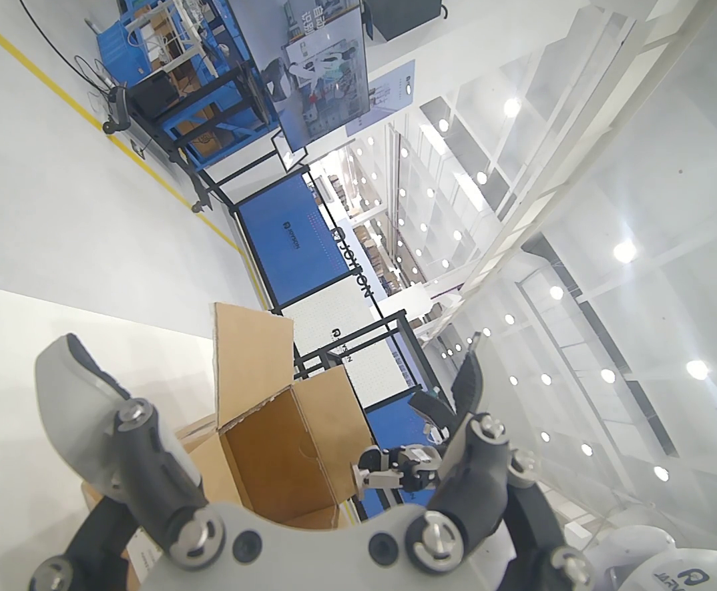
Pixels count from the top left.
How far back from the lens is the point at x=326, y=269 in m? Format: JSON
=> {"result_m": 3.53}
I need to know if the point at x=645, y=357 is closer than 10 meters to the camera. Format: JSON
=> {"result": true}
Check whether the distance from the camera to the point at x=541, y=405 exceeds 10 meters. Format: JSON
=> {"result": false}
